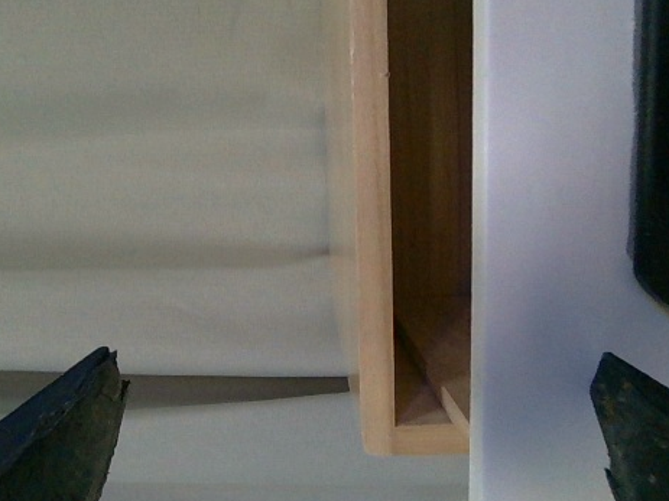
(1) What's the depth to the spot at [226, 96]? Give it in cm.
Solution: about 43 cm
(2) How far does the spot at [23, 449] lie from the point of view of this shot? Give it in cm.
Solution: about 7 cm
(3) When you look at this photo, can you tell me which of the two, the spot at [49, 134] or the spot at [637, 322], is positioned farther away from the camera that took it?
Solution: the spot at [49, 134]
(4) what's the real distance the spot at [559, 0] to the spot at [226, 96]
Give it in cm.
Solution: about 37 cm
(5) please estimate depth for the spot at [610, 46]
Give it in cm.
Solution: about 10 cm
